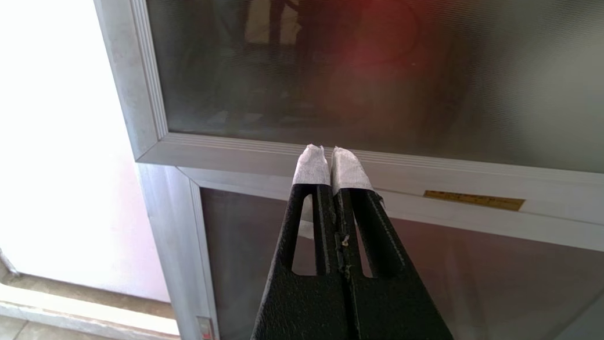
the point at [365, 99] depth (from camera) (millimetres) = 354
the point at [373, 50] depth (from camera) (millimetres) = 324
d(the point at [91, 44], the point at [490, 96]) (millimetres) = 493
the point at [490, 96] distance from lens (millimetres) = 331
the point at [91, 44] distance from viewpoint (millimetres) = 498
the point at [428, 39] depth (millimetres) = 310
